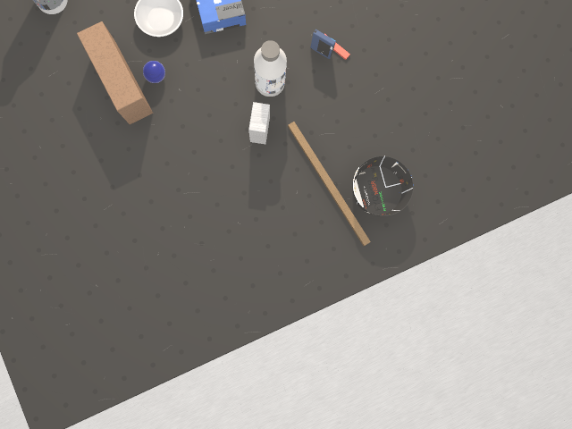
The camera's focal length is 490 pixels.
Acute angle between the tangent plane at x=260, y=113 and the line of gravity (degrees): 90°
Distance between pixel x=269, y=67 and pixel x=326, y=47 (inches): 6 in
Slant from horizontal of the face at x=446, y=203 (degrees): 0°
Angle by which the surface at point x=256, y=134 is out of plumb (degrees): 2°
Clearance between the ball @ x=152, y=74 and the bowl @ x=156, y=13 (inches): 2 in
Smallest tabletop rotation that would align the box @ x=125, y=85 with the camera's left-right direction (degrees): 62°
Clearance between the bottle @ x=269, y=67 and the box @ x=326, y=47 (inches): 3 in
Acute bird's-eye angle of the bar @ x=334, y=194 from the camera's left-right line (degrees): 58°
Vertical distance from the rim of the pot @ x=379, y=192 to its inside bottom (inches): 2 in
